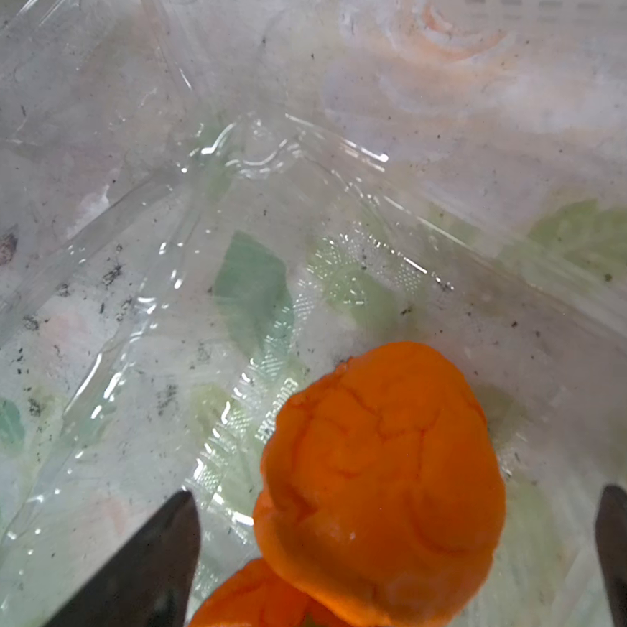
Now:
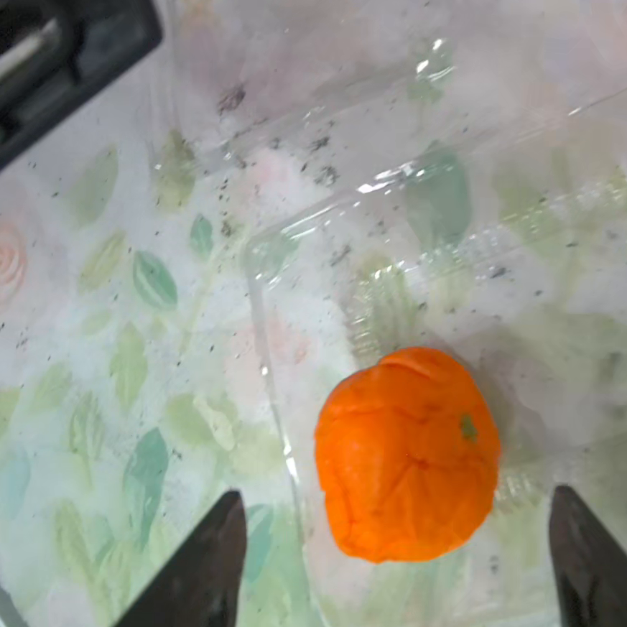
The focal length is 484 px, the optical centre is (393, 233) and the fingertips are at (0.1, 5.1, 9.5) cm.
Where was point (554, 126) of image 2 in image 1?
[353, 179]
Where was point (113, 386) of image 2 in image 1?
out of view
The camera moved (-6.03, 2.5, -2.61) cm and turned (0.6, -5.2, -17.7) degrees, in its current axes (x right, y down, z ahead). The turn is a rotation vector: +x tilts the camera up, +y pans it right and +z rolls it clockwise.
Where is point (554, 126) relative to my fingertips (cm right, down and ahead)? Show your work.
Same point in image 1: (353, 179)
Lens distortion: small
Without the rotation = (353, 179) rotated by (-0.6, 5.2, 17.7) degrees = (414, 181)
Shift in x = 414 - 554 = -140 px
Pixels from centre = 414 - 393 = 21 px
Depth = (focal length · move right - pixels from centre · move ahead) / shift = (484 · (-6.03) - 21 · (-2.61)) / (-140) = (-2918.52 - (-54.81)) / (-140) = -2863.71 / (-140) = 20.5 cm
Right of the camera ≈ 6.8 cm
Down from the camera ≈ -4.2 cm
From the fingertips = (right, down, depth) - fingertips = (6.8, -4.2, 20.5) - (0.1, 5.1, 9.5) = (6.7, -9.3, 11.0) cm
Between the fingers? no
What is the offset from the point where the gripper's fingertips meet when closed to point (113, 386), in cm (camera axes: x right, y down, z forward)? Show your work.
Same point in image 1: out of view, so can't triangulate
Estimated depth ≈ 23.4 cm
Right of the camera ≈ -13.6 cm
Down from the camera ≈ 6.9 cm
From the fingertips = (right, down, depth) - fingertips = (-13.6, 6.9, 23.4) - (0.1, 5.1, 9.5) = (-13.7, 1.8, 13.9) cm
Between the fingers? no
